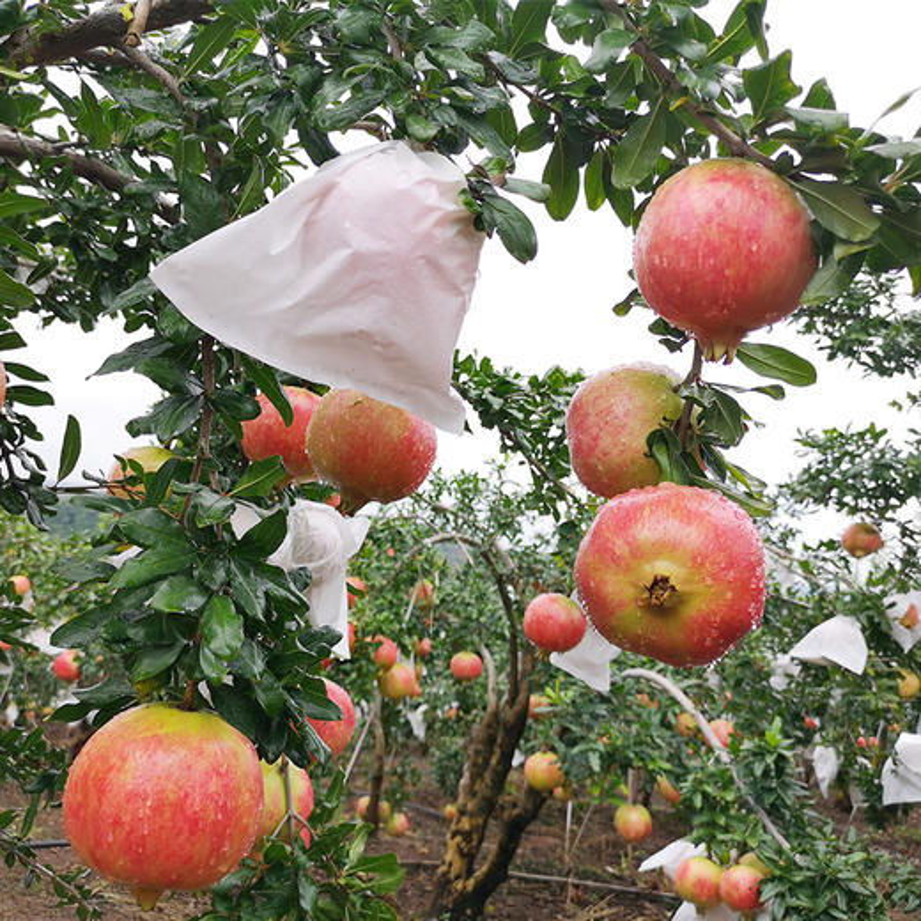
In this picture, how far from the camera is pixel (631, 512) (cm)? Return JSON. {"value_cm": 69.1}
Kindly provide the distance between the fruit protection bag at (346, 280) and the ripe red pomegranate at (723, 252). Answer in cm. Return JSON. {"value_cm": 20.9}
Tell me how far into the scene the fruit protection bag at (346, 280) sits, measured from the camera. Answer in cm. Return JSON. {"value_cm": 72.8}
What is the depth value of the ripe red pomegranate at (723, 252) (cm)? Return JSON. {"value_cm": 67.4}
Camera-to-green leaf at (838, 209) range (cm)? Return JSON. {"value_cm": 67.1}
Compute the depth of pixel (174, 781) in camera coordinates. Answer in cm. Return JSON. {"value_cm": 66.3}
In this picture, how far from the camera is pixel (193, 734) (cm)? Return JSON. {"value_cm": 67.4}
